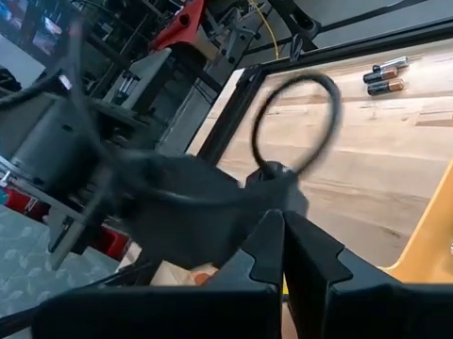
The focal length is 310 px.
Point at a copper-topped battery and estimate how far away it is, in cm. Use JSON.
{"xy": [381, 88], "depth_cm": 43.9}
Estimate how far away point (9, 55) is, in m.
2.475
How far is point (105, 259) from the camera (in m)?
2.091
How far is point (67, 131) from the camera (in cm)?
20.7
